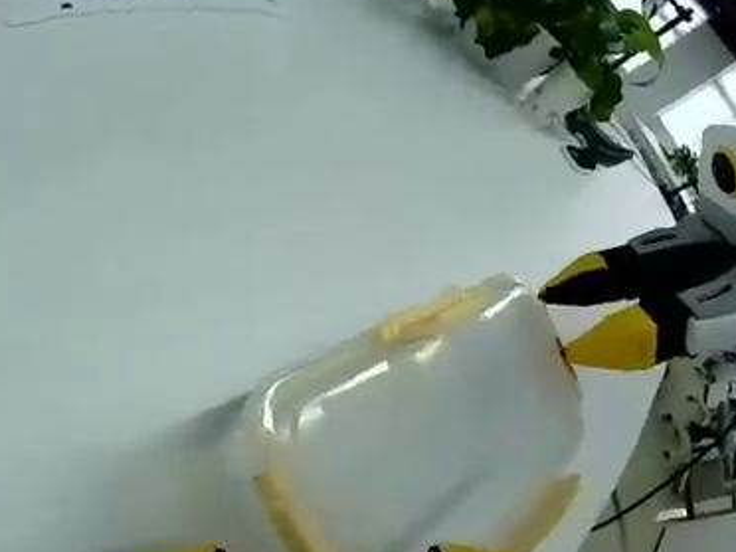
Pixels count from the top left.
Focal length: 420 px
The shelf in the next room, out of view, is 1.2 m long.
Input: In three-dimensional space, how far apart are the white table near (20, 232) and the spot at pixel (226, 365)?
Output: 129 mm
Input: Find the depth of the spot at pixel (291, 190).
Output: 258 mm
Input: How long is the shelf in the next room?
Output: 1.2 m
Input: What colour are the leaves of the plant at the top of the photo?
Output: Green
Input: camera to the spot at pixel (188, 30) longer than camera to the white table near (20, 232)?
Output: yep
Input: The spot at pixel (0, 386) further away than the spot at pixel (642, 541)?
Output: nope
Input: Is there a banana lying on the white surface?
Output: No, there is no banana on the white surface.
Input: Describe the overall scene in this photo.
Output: A clear plastic container with yellowish strips along its edges sits on a white surface. A black and yellow gripper reaches in from the right, close to the container. Green leafy plants and some cables are visible in the background.
